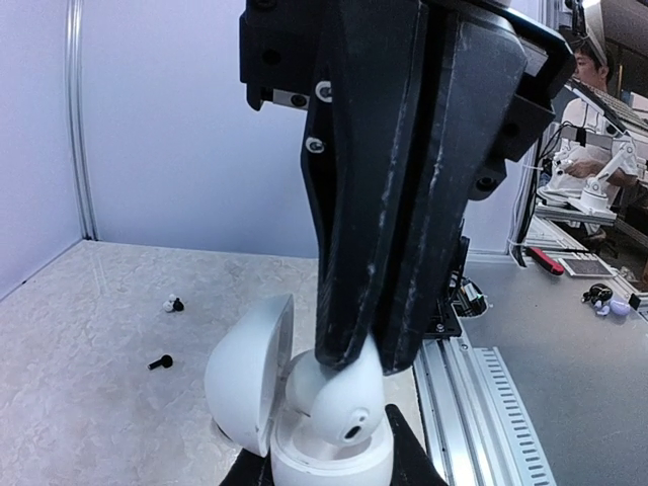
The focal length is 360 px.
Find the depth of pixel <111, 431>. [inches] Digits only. 11.5
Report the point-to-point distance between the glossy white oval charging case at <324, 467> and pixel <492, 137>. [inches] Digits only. 2.7
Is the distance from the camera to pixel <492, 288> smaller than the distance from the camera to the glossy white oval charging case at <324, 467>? no
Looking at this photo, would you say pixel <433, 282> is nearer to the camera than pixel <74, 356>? yes
